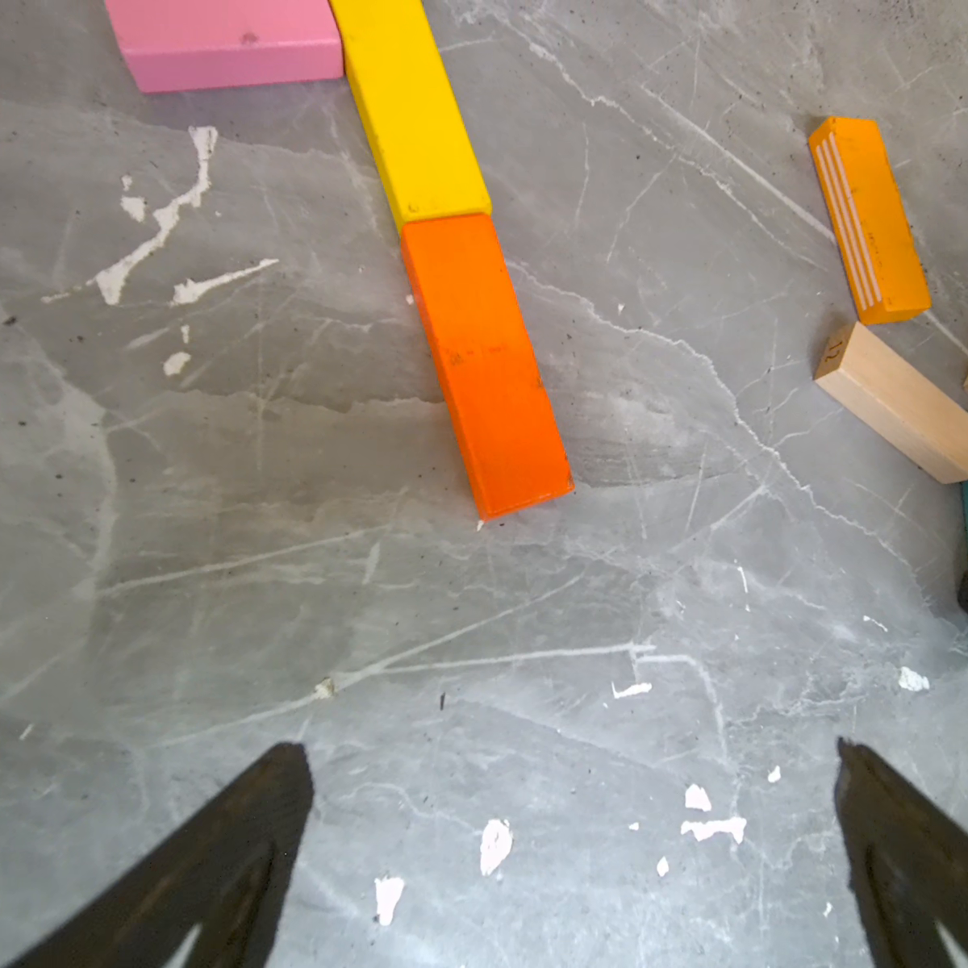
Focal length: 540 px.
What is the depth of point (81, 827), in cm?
12.7
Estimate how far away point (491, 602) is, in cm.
16.5
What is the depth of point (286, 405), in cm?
15.9
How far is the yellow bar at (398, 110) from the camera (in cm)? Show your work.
True size ≈ 3.2 cm
Edges: (362, 123), (453, 92)
Size in the image = √((453 − 362)² + (123 − 92)²) = 96 px
Distance from the camera = focal length × true size / size in the image = 540 × 3.2 / 96 = 18.0 cm
